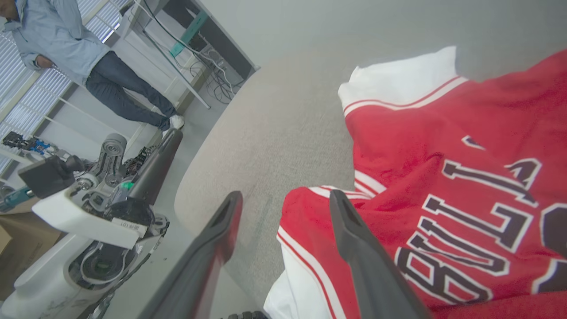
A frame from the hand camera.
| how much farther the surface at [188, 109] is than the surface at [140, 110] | 479 mm |
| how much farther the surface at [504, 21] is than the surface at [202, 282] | 153 mm |
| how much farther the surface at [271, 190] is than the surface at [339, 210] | 225 mm |
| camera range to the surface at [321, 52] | 436 mm |
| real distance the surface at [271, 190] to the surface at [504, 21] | 331 mm |
